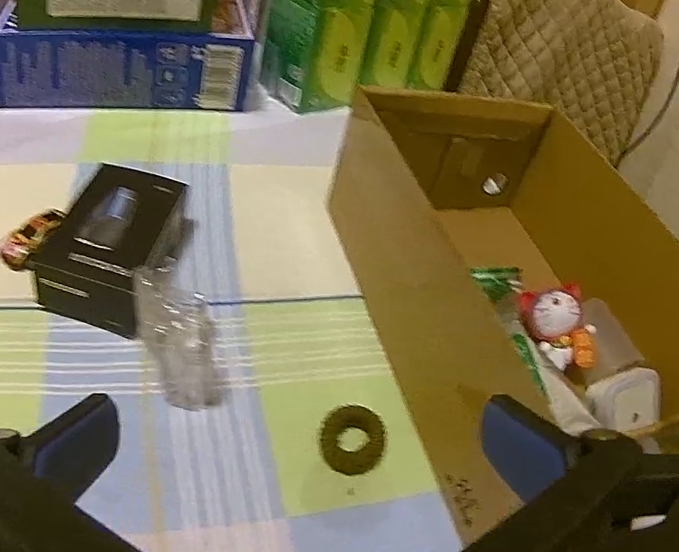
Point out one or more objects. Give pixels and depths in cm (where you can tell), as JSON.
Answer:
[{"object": "small toy car", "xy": [29, 237]}, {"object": "green ring", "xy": [353, 438]}, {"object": "open cardboard box", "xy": [396, 263], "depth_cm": 41.4}, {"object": "clear plastic bottle", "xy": [183, 347]}, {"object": "black box", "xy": [110, 246], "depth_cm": 39.3}]

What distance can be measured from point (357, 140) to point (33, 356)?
0.30 metres

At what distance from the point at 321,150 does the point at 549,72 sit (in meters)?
0.46

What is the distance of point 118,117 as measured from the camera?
0.57 meters

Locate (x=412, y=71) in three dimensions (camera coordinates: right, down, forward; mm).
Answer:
(95, -260, 726)

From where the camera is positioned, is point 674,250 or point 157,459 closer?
point 157,459

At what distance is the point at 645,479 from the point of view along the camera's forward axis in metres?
0.08

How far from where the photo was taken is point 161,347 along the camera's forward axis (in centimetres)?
34.4

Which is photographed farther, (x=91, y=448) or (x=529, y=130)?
(x=529, y=130)

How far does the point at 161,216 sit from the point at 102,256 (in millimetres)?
61

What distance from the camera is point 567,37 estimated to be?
82.6cm

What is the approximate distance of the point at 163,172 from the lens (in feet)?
1.75

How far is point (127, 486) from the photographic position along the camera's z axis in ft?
1.06

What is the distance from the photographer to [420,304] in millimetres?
383

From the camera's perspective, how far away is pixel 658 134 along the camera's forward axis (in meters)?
0.94

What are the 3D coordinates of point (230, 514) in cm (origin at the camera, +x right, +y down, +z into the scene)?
(-6.3, 14.2, 32.9)

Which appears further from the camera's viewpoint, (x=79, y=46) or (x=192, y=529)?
(x=79, y=46)

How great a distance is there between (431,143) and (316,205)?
0.12 m
